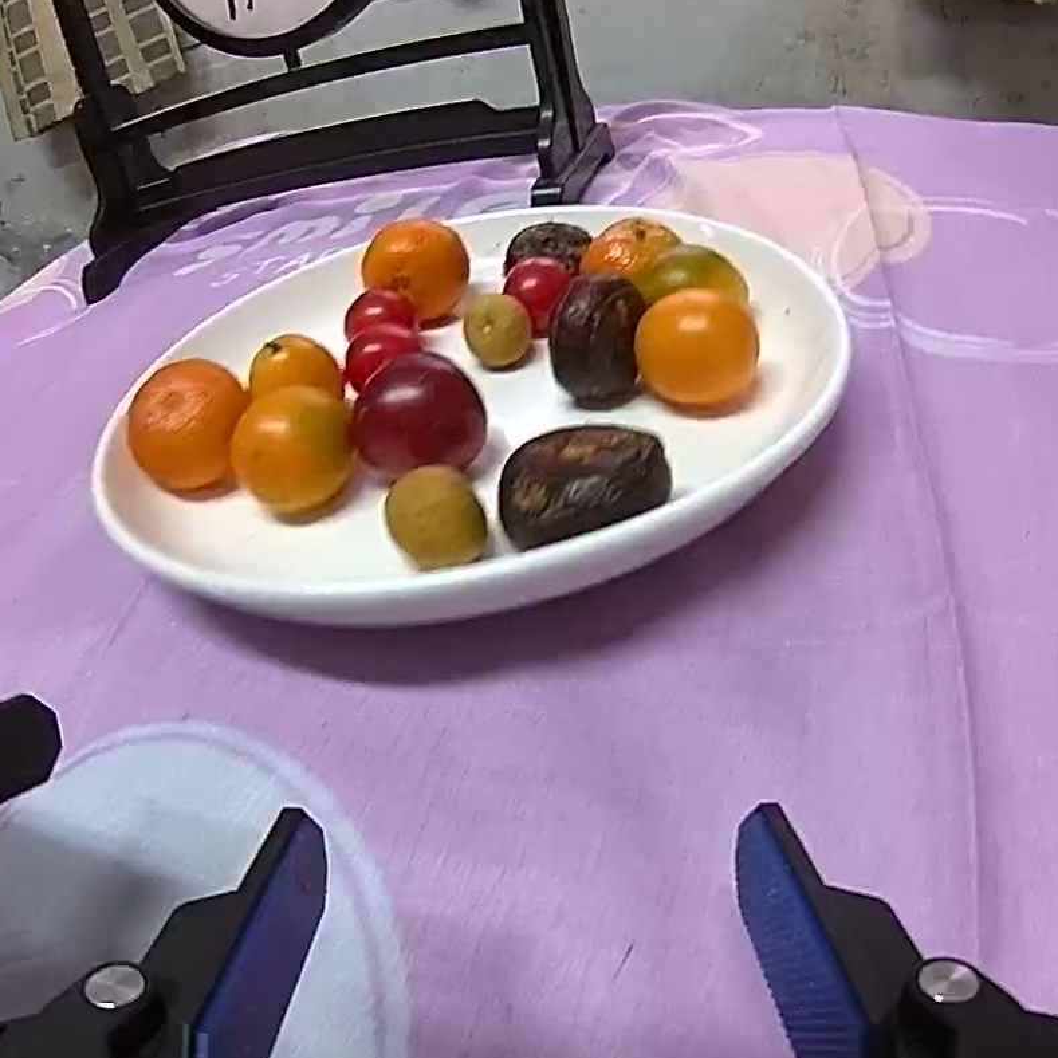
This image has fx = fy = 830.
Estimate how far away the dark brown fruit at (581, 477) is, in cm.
19.7
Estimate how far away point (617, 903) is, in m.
0.153
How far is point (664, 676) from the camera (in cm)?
18.9
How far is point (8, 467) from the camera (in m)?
0.324
